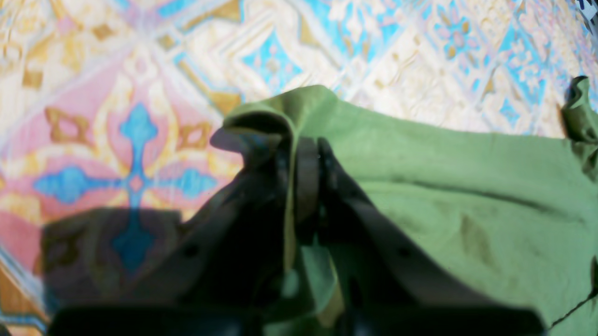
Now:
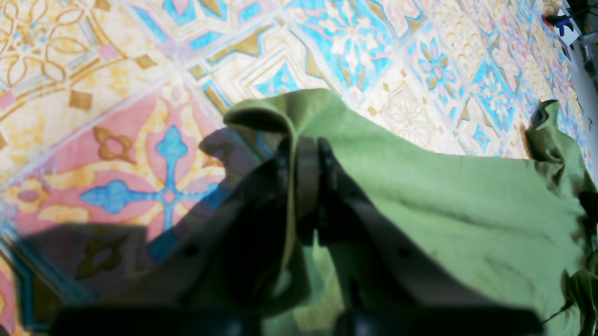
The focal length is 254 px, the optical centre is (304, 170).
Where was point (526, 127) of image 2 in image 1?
[559, 102]
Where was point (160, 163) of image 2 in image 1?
[124, 146]
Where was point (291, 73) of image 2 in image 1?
[281, 43]
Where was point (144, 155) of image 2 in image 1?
[104, 137]
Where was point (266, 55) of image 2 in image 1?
[250, 22]
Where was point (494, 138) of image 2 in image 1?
[524, 114]
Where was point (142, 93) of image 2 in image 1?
[102, 67]
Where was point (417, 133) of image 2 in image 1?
[433, 108]
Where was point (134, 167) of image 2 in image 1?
[93, 151]
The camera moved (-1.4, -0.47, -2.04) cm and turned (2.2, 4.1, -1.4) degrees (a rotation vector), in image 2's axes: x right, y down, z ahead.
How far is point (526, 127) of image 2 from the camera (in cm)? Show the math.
Match in image 1: (559, 102)
Lens distortion: too large to triangulate
Depth by eye ≈ 36.5 cm
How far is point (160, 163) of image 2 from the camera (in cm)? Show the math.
Match in image 1: (124, 146)
Lens distortion: small
Without the rotation = (124, 146) rotated by (-2.2, -4.1, 1.4) degrees = (96, 150)
Disparity in x = 96 - 160 = -64 px
Pixels from centre = 96 - 304 = -208 px
Depth = (focal length * move right - pixels from centre * move ahead) / disparity = (254 * (-1.4) - (-208) * (-2.04)) / (-64) = (-355.6 - 424.32) / (-64) = -779.92 / (-64) = 12.2 cm
